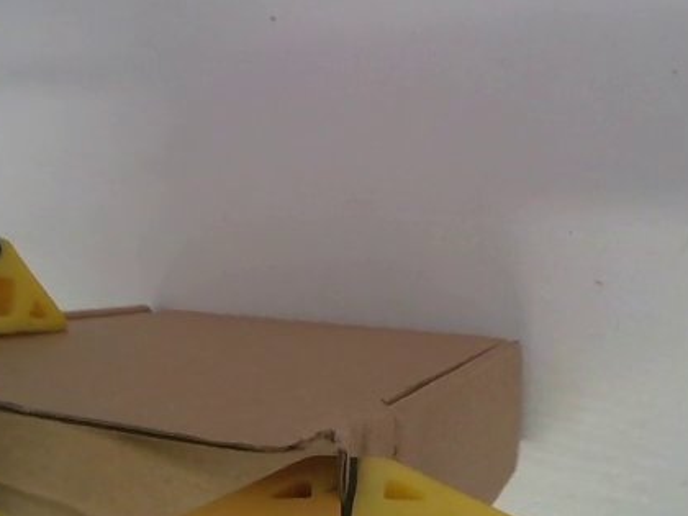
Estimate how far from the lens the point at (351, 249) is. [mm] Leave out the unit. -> 237
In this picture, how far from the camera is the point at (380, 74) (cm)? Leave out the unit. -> 24
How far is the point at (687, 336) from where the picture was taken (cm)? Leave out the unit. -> 19
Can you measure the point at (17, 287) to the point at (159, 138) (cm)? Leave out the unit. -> 10
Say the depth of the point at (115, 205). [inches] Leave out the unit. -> 11
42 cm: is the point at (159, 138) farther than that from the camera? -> nope
